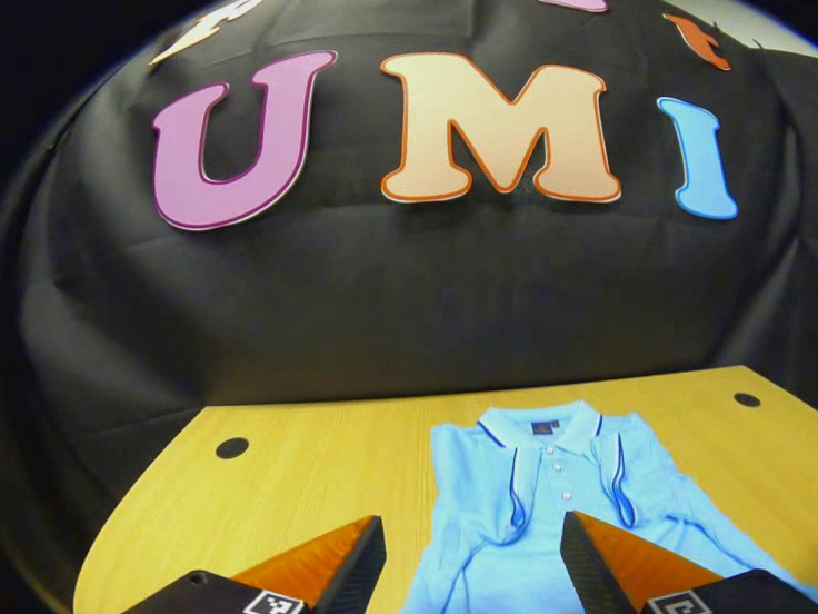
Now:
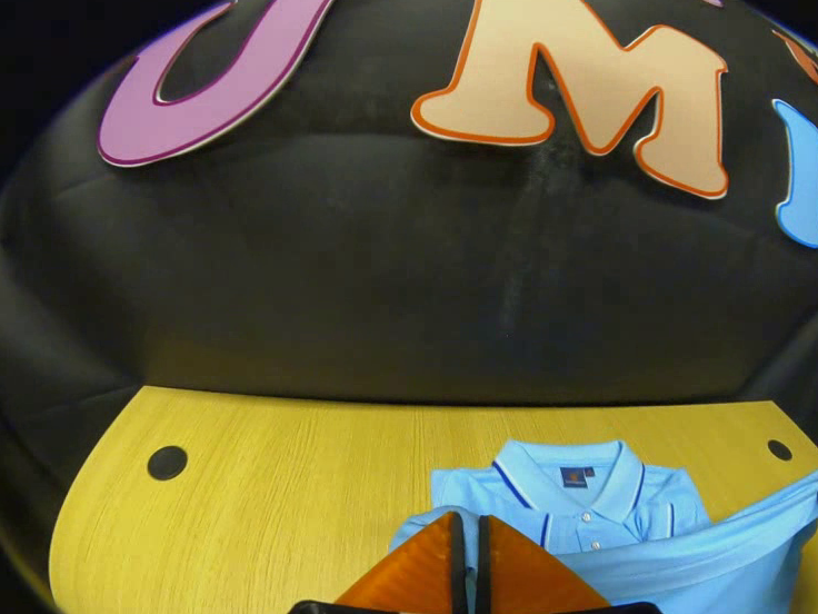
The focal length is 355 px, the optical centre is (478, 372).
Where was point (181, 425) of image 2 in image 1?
[235, 434]
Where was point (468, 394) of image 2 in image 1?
[460, 382]
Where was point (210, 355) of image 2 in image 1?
[264, 369]
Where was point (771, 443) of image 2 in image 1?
[738, 395]
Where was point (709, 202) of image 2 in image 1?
[608, 205]
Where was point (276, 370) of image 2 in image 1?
[315, 377]
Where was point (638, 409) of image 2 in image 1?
[605, 384]
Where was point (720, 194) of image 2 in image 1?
[615, 196]
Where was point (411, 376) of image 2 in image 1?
[415, 371]
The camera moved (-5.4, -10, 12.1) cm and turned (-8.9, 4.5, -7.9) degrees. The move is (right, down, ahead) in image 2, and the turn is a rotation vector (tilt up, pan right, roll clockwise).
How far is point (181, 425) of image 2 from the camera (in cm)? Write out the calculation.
Match in image 1: (235, 434)
Lens distortion: too large to triangulate
Estimated depth ≈ 31.0 cm
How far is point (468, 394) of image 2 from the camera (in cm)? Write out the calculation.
Match in image 1: (460, 382)
Lens distortion: small
Without the rotation = (460, 382) rotated by (8.9, -4.5, 7.9) degrees = (434, 322)
Parallax in y = 322 − 394 = -72 px
Pixels from centre = 322 − 372 = -50 px
Depth = (focal length × move down − pixels from centre × move ahead) ÷ parallax = (355 × (-10) − (-50) × 12.1) ÷ (-72) = (-3550 − (-605)) ÷ (-72) = -2945 ÷ (-72) = 40.9 cm
